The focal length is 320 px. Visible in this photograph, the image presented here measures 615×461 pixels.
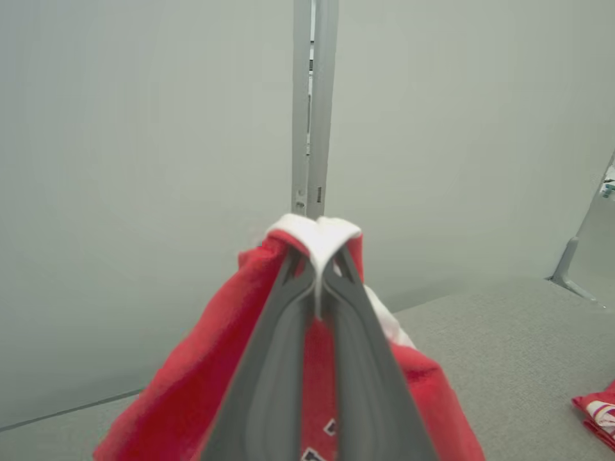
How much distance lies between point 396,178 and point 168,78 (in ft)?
1.618

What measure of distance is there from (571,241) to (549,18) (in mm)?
754

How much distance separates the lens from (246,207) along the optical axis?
59.9cm

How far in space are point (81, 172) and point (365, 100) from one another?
1.643 feet

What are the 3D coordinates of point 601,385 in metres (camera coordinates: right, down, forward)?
(0.396, 0.209, 0.410)

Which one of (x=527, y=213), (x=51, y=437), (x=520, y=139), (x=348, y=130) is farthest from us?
(x=527, y=213)

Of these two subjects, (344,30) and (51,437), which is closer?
(51,437)

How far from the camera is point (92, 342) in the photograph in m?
0.594

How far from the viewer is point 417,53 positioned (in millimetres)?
573

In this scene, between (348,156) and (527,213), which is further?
(527,213)

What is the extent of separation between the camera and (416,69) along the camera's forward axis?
59.0 cm

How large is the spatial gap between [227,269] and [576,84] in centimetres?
93.1

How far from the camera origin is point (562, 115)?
76.3cm

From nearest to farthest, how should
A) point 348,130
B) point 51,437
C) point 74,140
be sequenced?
point 51,437 → point 74,140 → point 348,130

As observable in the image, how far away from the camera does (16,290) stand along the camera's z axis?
0.497 m

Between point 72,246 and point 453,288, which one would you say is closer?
point 72,246

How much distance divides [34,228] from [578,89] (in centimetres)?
117.4

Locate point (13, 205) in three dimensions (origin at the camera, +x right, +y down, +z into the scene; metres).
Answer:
(-0.438, -0.036, 0.443)

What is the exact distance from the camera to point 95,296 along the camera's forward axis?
556 millimetres

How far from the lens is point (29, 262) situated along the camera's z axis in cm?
48.7

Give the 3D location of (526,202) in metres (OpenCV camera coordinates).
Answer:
(0.625, -0.081, 0.883)

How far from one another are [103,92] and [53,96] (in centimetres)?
6.3

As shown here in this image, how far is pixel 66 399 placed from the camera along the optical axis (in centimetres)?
62.3
